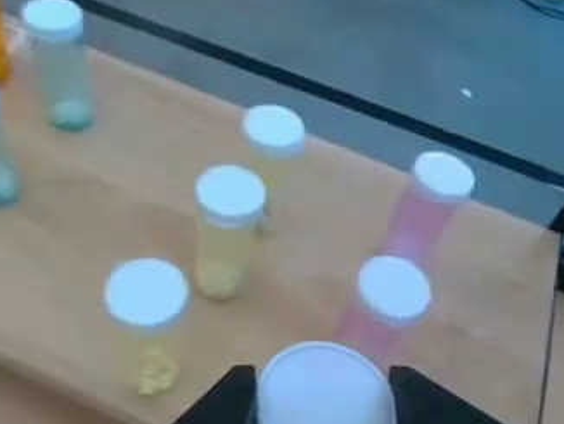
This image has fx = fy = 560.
Is the white cap at pixel 147,284 to the right of the pink bottle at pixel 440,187 or to the left of it, in the image? -> left
Is the width of the white cap at pixel 147,284 greater than 4cm? Reply YES or NO. -> NO
On screen, relative to the pink bottle, is the white cap at pixel 147,284 up or down? -> down
